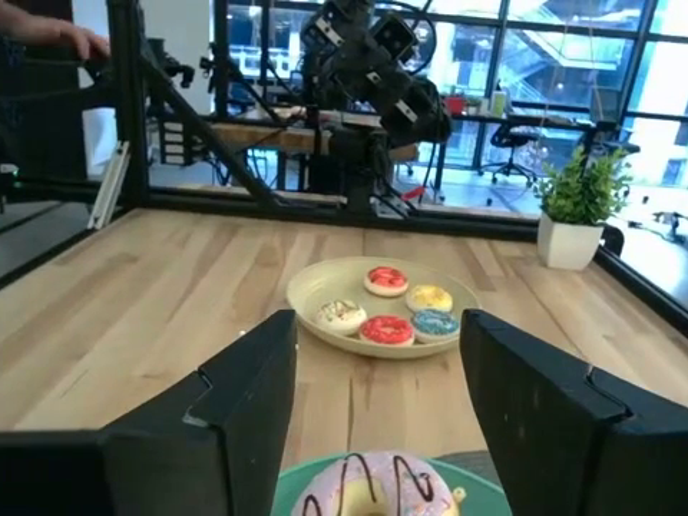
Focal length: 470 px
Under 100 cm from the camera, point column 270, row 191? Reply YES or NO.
YES

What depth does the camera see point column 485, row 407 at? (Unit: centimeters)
10.0 cm

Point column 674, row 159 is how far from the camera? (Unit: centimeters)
371.7 cm

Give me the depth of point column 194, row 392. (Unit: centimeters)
6.7 cm

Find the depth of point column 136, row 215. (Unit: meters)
0.739 m

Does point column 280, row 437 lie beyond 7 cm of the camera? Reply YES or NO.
YES

